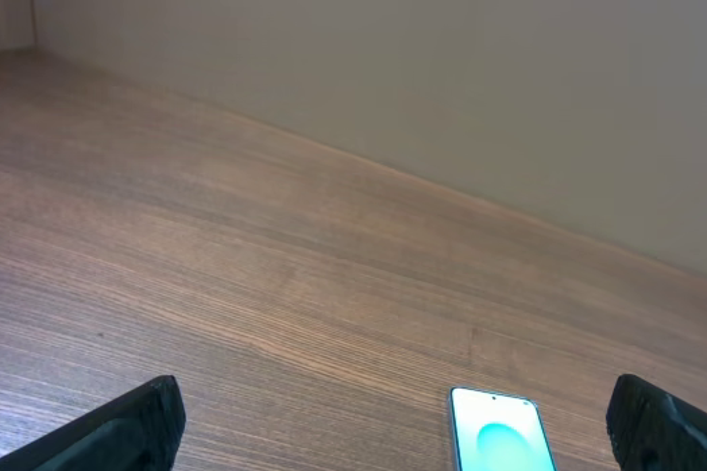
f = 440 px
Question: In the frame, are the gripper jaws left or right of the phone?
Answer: left

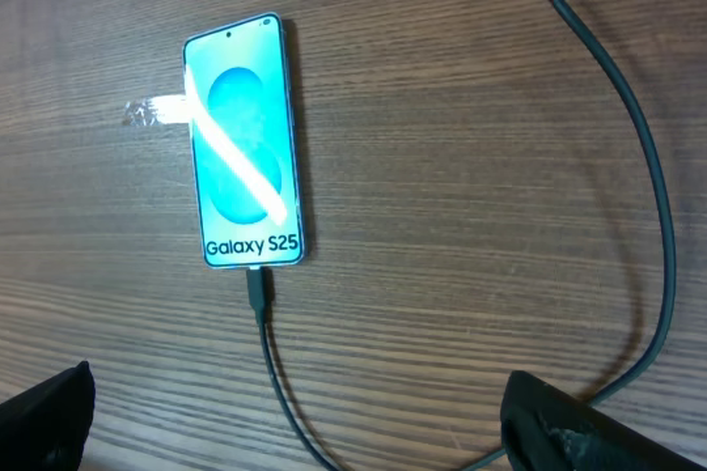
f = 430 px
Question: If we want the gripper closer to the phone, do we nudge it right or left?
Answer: left

